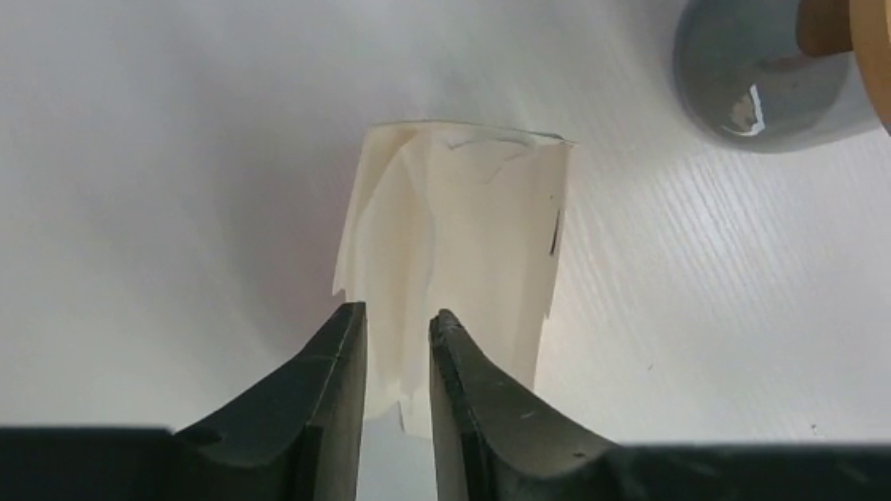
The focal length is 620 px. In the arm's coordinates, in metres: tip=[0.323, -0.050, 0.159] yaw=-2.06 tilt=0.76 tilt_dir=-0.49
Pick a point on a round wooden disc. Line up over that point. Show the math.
Round wooden disc: at (867, 7)
Going straight down, the gripper lands at: (398, 252)
Gap right in the image ≈ 0.112 m
Gap up in the image ≈ 0.074 m
Image right, in the arm's axes = (cos(yaw), sin(yaw)) = (cos(-2.06), sin(-2.06)) = (-0.470, -0.883)
Image up, in the arm's axes = (-sin(yaw), cos(yaw)) = (0.883, -0.470)
Move = gap right × image right + gap up × image up = 0.112 × (-0.470, -0.883) + 0.074 × (0.883, -0.470) = (0.013, -0.134) m
Goal = tip + move = (0.323, -0.050) + (0.013, -0.134) = (0.336, -0.184) m
Distance to move = √(0.013² + (-0.134)²) = 0.135 m
Lined up before the move (within 0.02 m)? 0.135 ≥ 0.02, so no
